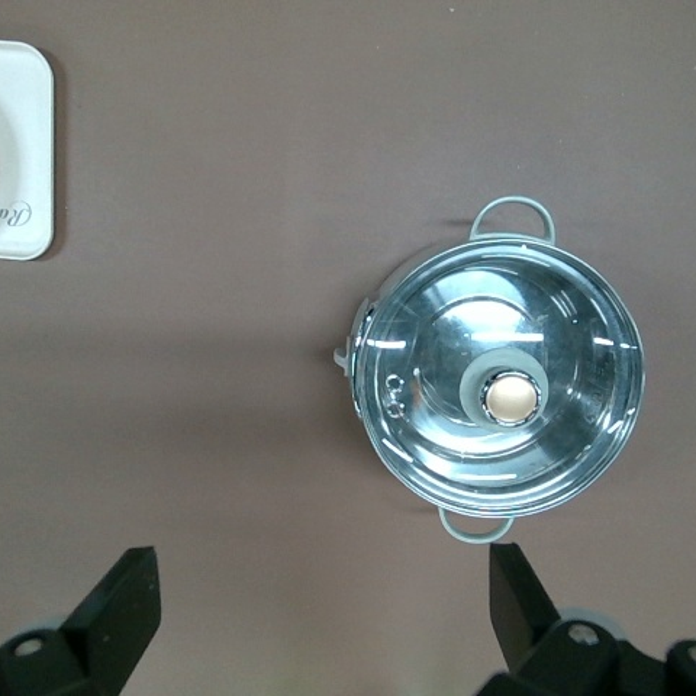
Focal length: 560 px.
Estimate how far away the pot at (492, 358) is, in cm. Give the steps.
Real size: about 23.8 cm
Opposite edges: (386, 466), (606, 281)
Size in pixels = sqrt((606 - 386)^2 + (466 - 281)^2) = 287 px
Depth = focal length * real size / size in pixels = 560 * 23.8 / 287 = 46.4 cm
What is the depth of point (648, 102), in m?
0.555
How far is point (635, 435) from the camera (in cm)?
60.6
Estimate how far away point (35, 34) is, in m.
0.572
